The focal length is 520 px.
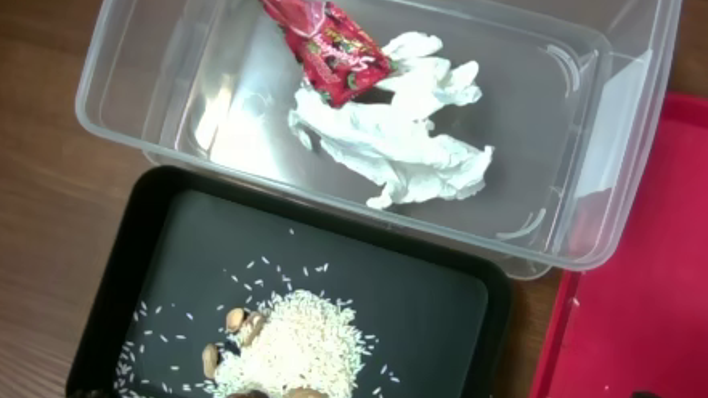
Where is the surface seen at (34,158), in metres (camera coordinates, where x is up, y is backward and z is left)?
(0.032, -0.430, 0.257)

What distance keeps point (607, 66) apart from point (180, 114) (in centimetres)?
31.3

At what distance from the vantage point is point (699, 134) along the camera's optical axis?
360mm

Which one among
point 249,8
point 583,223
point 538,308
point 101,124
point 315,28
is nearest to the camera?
point 583,223

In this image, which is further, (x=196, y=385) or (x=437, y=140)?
(x=196, y=385)

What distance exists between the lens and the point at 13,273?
1.362ft

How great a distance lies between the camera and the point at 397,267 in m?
0.373

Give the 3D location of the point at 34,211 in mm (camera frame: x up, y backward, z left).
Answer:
(-10, -422, 254)

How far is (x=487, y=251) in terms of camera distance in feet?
1.185

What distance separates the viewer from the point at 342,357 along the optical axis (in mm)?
365

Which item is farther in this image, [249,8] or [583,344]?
[249,8]

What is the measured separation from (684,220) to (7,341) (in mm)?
512

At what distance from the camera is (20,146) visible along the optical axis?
434mm

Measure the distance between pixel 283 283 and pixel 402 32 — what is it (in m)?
0.208

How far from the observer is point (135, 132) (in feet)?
1.183

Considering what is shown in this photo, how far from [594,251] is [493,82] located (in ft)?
0.557

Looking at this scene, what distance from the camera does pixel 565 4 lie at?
13.95 inches

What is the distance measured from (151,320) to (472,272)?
0.786ft

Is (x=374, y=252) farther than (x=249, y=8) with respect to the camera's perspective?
No

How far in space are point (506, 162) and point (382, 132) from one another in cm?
9.7

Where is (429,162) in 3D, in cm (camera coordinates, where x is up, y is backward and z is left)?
(2.3, -34.4, -5.0)

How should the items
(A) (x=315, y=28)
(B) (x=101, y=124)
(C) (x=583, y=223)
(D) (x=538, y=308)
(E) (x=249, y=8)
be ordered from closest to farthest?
(C) (x=583, y=223)
(B) (x=101, y=124)
(D) (x=538, y=308)
(A) (x=315, y=28)
(E) (x=249, y=8)

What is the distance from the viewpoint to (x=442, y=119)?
36.9cm
